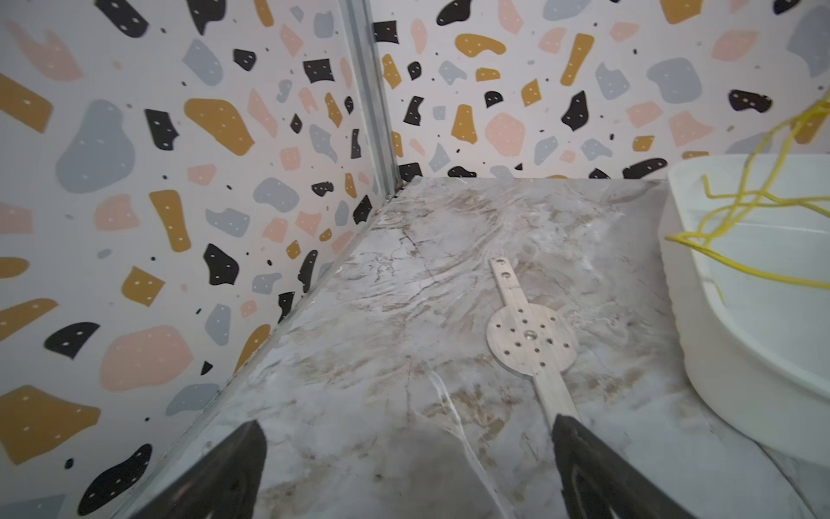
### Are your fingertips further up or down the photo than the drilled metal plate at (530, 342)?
In the photo, the fingertips appear further down.

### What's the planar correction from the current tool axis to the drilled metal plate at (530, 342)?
Shift 0.094 m to the right and 0.055 m down.

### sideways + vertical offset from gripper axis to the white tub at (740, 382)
To center the white tub at (740, 382) on the tool axis, the gripper moves 0.168 m to the right and 0.023 m down.

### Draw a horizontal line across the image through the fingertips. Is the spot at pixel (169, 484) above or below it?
The spot at pixel (169, 484) appears below the fingertips in the image.

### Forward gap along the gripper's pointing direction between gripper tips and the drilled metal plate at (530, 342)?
Around 0.113 m to go.

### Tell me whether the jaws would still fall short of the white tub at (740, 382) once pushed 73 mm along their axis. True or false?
False.

